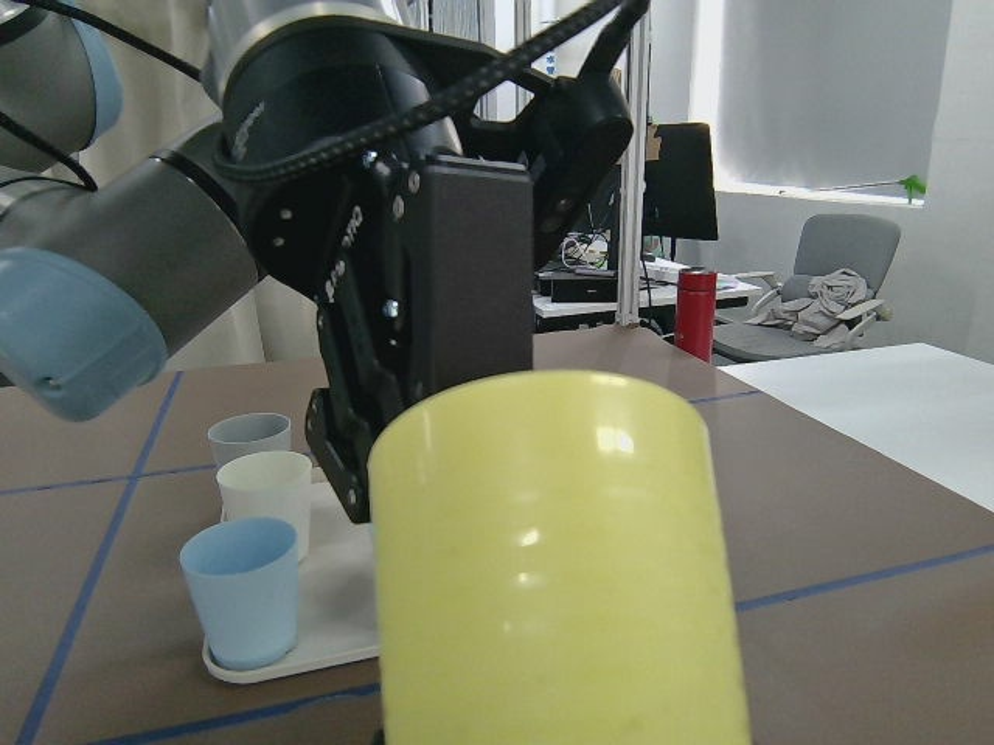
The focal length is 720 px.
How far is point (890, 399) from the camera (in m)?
1.22
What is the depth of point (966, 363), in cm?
138.6
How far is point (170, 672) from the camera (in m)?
0.49
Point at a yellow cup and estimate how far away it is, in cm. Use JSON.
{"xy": [553, 590], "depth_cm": 10.8}
